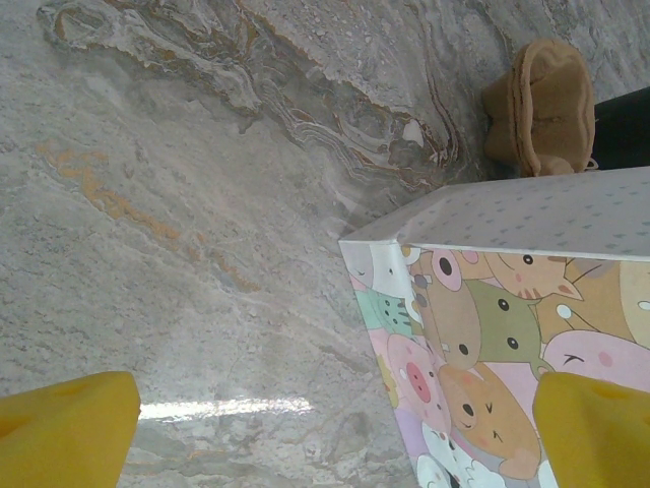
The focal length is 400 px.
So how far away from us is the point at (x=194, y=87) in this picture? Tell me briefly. From the viewpoint of this photo, the point at (x=194, y=87) is 0.208 m away.
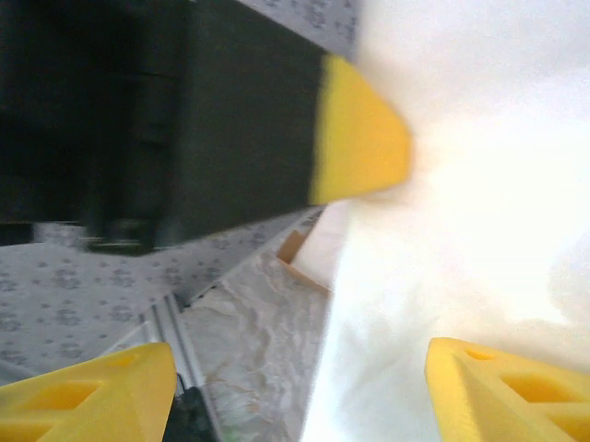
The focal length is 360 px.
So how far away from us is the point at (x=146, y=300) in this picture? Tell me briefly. From the viewpoint of this photo, the point at (x=146, y=300) is 0.697 m away.
